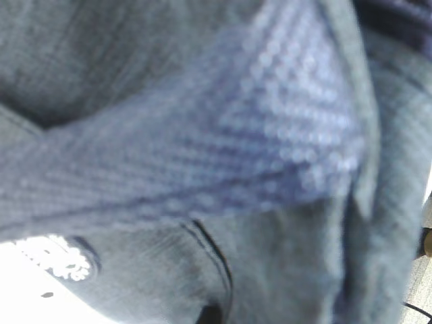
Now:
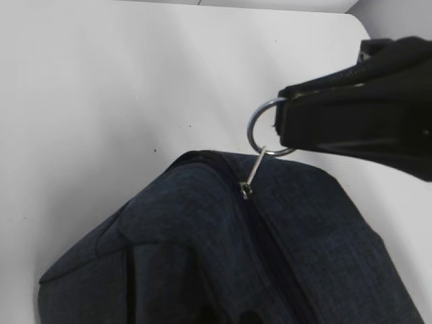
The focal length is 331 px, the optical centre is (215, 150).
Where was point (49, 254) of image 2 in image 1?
out of view
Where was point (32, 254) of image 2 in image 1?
out of view
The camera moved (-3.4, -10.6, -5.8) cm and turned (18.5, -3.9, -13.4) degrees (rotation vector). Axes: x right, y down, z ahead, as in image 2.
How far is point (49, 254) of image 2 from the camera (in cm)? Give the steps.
Same point in image 1: out of view, so can't triangulate
Estimated depth ≈ 26.4 cm
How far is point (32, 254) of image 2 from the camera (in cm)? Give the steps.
Same point in image 1: out of view, so can't triangulate
Estimated depth ≈ 26.0 cm
